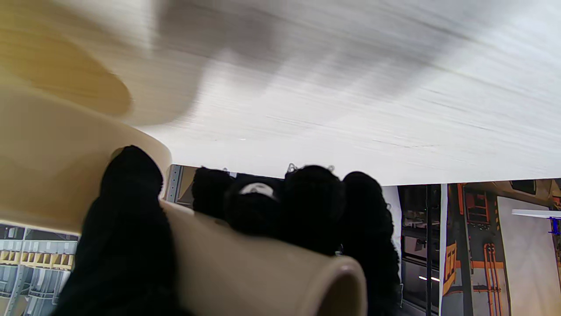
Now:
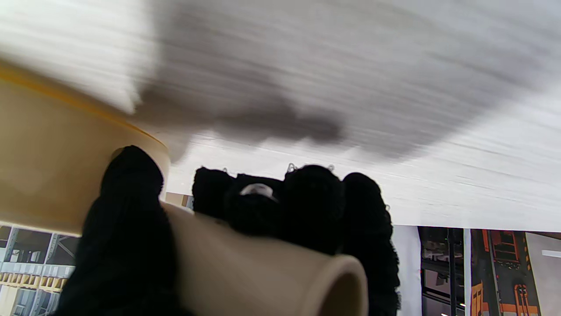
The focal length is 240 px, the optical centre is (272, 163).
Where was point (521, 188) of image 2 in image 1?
[494, 105]
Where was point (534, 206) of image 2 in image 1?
[507, 135]
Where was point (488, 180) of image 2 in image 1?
[461, 93]
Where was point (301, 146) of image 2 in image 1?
[259, 50]
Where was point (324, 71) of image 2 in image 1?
out of view
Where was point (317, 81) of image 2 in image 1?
out of view
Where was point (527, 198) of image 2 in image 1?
[500, 122]
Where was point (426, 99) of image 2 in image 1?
out of view
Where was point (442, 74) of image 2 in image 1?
out of view
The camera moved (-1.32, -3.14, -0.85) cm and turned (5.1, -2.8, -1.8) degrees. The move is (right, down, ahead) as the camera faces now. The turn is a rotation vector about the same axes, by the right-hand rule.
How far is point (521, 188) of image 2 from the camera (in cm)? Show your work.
In image 1: (494, 105)
Lens distortion: small
Without the rotation = (494, 105) rotated by (-5.1, 2.8, 1.8) degrees = (514, 132)
Disparity in y = 132 - 188 = -56 px
Pixels from centre = 132 - 163 = -31 px
Depth = (focal length · move down - pixels from centre · move ahead) / disparity = (240 · (-3.14) - (-31) · (-0.85)) / (-56) = (-753.6 - 26.35) / (-56) = -779.95 / (-56) = 13.9 cm
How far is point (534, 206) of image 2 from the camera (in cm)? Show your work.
In image 1: (507, 135)
Lens distortion: too large to triangulate
Depth by eye ≈ 17.4 cm
